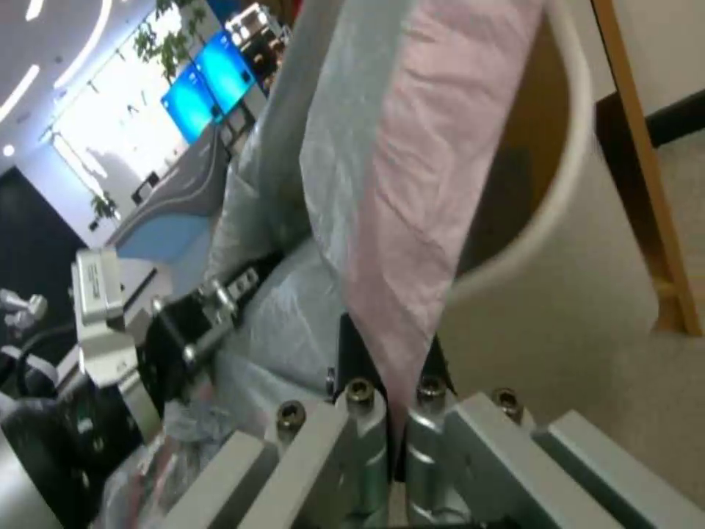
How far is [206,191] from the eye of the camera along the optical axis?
5.640 meters

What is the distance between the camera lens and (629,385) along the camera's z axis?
0.477m

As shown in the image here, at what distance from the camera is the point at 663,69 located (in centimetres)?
63.8

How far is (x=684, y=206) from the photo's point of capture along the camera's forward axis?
600mm

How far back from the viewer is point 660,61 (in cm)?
63.3

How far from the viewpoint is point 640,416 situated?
1.472 ft

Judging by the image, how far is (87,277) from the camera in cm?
34.1

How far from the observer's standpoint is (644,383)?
0.468 metres

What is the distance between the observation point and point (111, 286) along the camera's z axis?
13.35 inches
